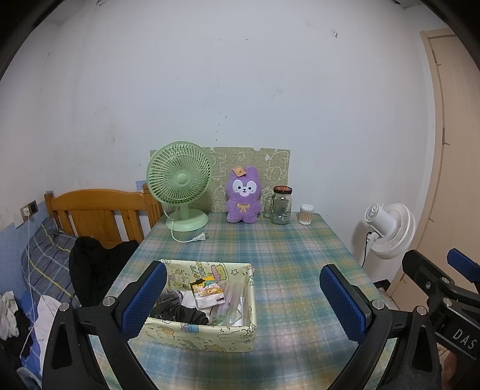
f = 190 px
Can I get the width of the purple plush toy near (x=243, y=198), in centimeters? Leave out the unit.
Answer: 13.5
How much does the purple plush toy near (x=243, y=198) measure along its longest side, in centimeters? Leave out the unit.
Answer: 21.6
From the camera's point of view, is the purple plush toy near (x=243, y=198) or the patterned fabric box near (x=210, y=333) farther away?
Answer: purple plush toy
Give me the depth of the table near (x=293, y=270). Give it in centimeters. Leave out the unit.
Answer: 47.4
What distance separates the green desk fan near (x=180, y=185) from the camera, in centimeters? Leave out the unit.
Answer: 54.5
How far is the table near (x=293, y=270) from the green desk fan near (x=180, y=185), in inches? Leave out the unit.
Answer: 16.4
